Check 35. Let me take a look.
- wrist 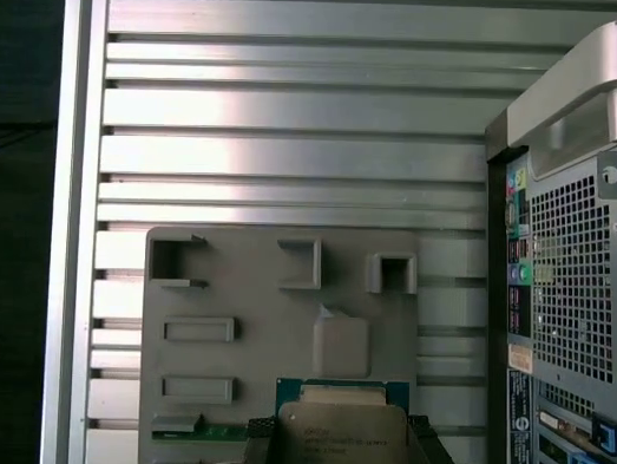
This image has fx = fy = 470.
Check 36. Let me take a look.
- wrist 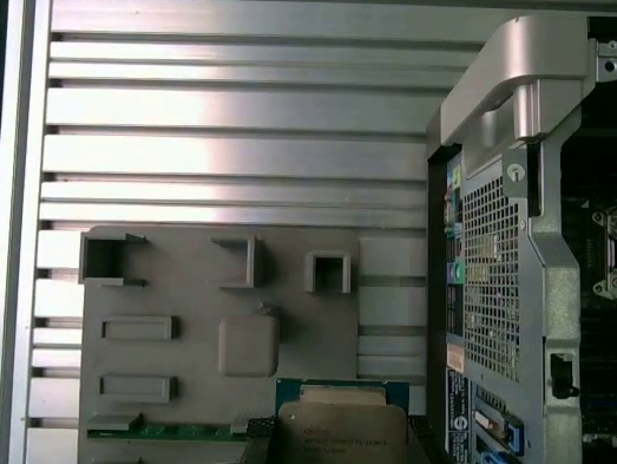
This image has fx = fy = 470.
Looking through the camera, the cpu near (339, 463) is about 0.15 metres away.
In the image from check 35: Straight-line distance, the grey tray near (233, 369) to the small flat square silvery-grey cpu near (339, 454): 0.23 metres.
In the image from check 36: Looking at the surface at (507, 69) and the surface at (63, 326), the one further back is the surface at (63, 326).
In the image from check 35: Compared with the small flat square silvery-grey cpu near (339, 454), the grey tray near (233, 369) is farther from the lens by 0.22 metres.
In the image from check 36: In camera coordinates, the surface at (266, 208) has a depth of 0.39 metres.
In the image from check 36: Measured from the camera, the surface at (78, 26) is 0.40 metres away.
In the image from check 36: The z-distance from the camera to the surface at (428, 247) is 0.36 metres.
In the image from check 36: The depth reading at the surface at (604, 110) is 0.31 metres.
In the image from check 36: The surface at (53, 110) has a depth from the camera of 0.40 metres.
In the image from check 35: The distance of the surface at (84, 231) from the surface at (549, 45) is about 0.42 metres.
